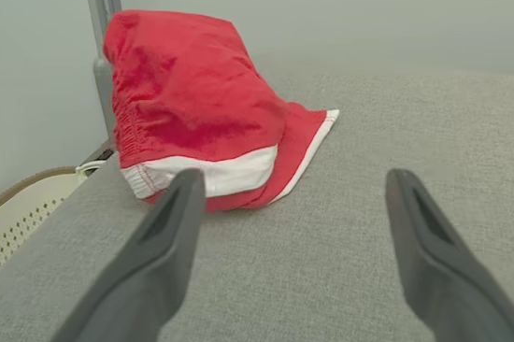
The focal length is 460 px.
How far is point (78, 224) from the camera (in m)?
0.320
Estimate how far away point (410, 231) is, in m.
0.087
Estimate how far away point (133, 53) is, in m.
0.323
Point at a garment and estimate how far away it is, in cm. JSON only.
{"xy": [206, 120], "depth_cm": 30.2}
